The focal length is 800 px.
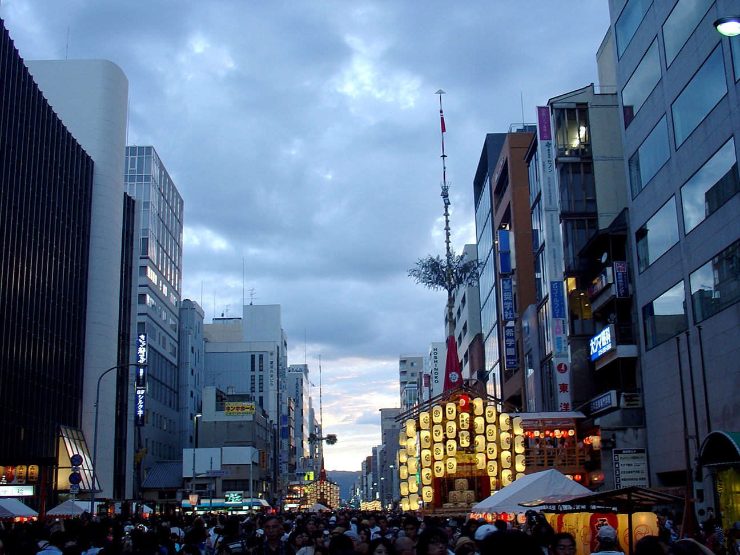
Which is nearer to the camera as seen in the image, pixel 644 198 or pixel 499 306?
pixel 644 198

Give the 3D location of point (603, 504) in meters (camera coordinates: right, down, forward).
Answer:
(4.92, 4.78, 16.81)

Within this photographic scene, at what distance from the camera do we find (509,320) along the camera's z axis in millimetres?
55438

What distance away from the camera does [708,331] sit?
28.1 meters

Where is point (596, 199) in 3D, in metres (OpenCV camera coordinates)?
(12.33, -4.24, 43.41)

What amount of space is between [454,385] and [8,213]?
2671 cm

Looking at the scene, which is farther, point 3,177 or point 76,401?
point 76,401

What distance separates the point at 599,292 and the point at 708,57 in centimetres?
1451

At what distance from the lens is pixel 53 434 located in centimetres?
5025

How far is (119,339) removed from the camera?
64.3 meters

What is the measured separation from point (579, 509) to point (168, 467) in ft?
214

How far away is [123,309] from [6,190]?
21.9 meters

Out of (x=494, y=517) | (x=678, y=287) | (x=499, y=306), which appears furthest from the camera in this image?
(x=499, y=306)

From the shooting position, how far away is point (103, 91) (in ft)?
200

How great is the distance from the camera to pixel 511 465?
34250 mm

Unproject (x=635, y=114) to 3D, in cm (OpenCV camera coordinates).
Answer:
(1206, -740, 3625)

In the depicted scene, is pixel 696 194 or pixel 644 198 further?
pixel 644 198

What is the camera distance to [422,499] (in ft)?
113

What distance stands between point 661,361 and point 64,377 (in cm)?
3836

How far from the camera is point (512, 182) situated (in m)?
55.2

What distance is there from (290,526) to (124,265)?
46842 mm

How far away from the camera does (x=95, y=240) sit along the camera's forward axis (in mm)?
59812

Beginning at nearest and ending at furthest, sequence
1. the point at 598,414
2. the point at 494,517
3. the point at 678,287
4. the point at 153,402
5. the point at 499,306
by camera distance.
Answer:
the point at 494,517 < the point at 678,287 < the point at 598,414 < the point at 499,306 < the point at 153,402
